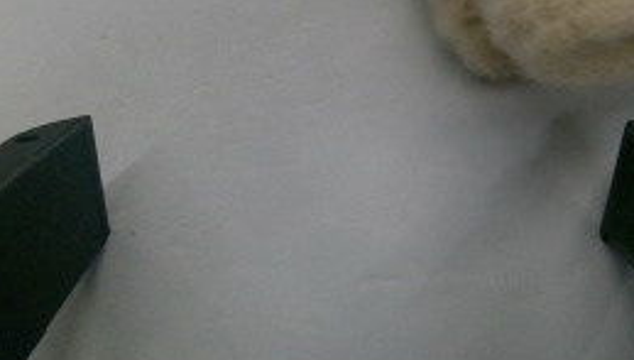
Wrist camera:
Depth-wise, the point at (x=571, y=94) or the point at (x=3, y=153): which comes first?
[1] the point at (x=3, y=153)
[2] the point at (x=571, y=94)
1

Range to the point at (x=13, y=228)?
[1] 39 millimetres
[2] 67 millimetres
2

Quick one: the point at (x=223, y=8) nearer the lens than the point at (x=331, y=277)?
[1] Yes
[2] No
2

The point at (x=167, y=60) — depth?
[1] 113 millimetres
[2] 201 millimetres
1

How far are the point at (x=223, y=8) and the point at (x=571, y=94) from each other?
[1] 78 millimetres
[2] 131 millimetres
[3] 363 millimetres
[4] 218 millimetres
1

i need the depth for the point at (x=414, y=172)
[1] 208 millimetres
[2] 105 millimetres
2

